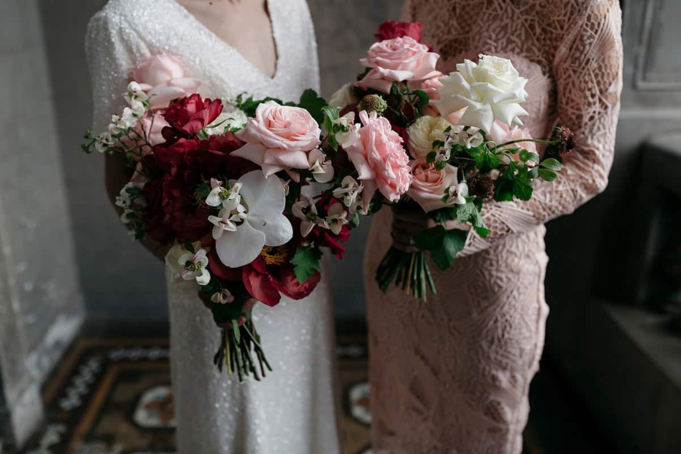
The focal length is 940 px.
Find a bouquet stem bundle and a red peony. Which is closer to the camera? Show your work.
Bouquet stem bundle: pixel (405, 272), depth ≈ 135.2 cm
Red peony: pixel (187, 179), depth ≈ 113.8 cm
Compare the depths: 113.8 < 135.2
Closer to the camera: red peony
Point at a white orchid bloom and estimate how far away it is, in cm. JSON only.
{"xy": [256, 221], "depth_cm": 110.6}
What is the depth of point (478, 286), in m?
1.48
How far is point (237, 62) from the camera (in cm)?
140.7
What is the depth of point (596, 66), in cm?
131.0
